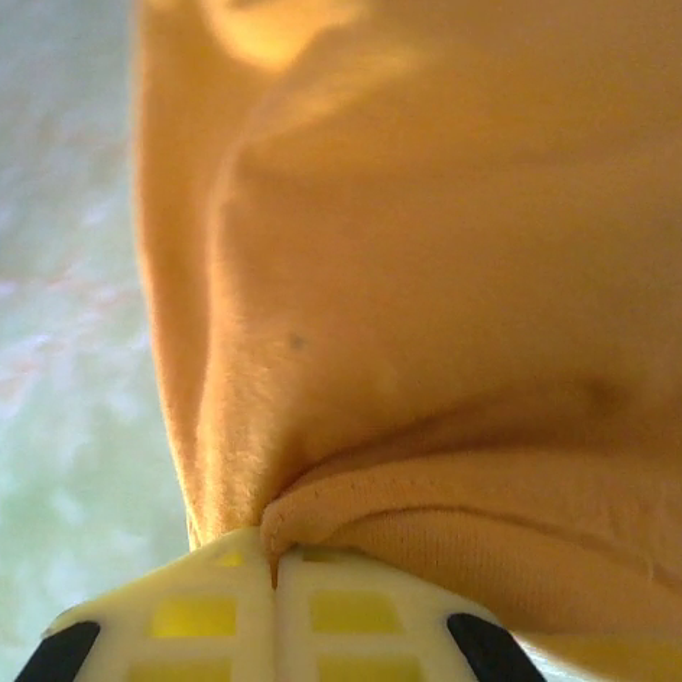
To aim directly at the yellow shirt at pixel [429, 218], the end effector must shift, in its own camera frame, up.
